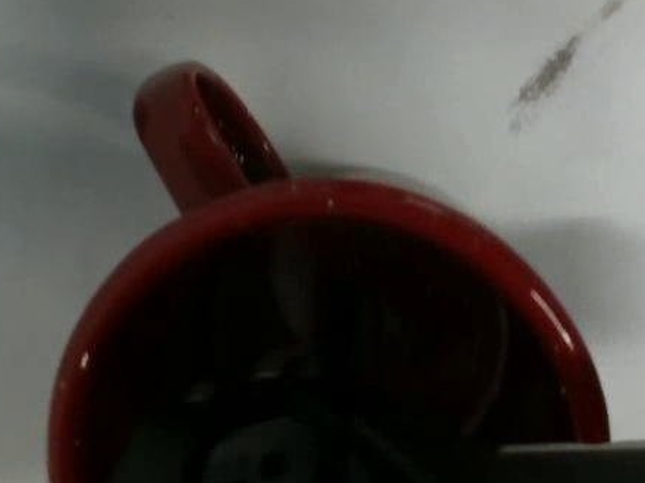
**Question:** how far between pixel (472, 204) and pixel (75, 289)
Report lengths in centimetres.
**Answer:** They're about 11.3 centimetres apart.

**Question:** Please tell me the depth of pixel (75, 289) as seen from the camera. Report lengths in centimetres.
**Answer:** About 25.4 centimetres from the camera.

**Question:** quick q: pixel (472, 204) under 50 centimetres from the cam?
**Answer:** yes

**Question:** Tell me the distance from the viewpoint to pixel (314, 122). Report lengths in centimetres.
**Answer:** Close to 24.0 centimetres.

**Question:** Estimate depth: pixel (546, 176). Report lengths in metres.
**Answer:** The camera is 0.238 metres from pixel (546, 176).

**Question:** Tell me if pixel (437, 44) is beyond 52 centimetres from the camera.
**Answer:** no

